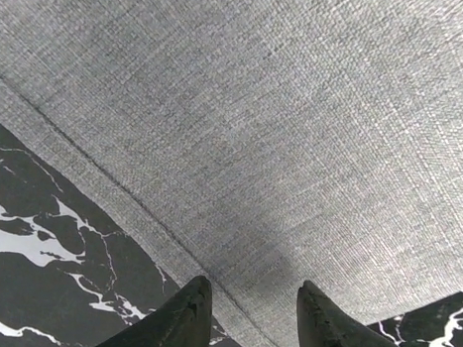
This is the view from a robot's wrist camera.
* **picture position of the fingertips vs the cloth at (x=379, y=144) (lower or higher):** lower
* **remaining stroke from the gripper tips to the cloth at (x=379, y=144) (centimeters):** 2.1
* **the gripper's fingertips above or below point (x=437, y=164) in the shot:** below
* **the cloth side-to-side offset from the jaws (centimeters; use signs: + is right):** +3.9
